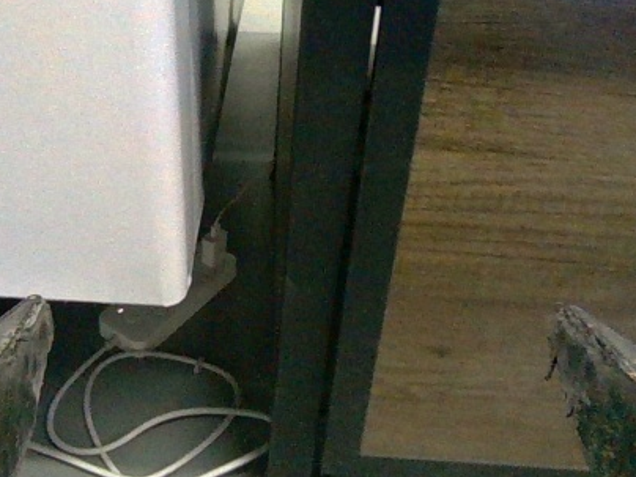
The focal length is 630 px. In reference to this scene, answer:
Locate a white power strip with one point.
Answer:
(166, 315)

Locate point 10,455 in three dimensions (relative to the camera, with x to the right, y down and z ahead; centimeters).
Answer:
(-4.2, 3.0, 8.4)

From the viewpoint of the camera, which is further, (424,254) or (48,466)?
(48,466)

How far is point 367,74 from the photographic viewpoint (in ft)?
1.234

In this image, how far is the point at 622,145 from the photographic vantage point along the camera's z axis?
41.2cm

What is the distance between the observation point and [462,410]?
1.853 feet

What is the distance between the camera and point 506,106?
1.290 feet

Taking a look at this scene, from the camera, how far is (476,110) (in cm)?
39.4

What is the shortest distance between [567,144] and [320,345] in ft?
0.769

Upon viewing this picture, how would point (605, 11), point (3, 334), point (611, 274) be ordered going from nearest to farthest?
1. point (3, 334)
2. point (605, 11)
3. point (611, 274)

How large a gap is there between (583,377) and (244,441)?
0.702 metres

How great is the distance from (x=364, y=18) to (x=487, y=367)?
0.308 meters

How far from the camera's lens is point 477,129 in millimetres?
402

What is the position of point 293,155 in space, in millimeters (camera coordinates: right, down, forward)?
(-16, -54, 406)

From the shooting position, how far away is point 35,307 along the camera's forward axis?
0.090m

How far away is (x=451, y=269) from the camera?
1.535 ft

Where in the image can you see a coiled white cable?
(142, 427)

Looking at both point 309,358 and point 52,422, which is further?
point 52,422

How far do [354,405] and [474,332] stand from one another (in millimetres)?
125
